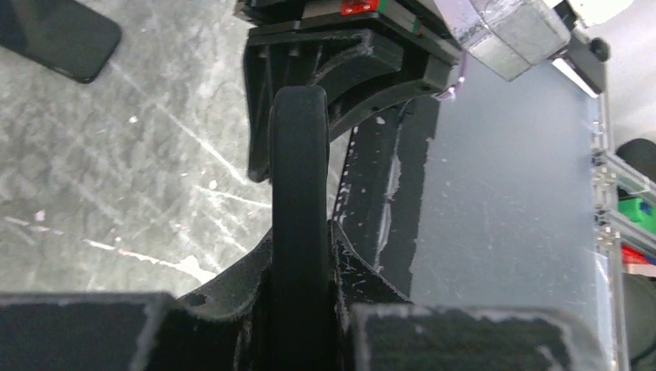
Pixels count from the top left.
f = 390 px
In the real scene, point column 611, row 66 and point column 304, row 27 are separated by 1242 mm, point to point.
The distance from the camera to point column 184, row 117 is 390 mm.
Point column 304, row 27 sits 183 mm from the camera.
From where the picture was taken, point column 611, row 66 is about 1089 mm away.
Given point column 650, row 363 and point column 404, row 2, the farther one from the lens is point column 650, row 363.
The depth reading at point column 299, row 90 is 90 mm.
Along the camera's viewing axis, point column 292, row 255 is 83 mm out.
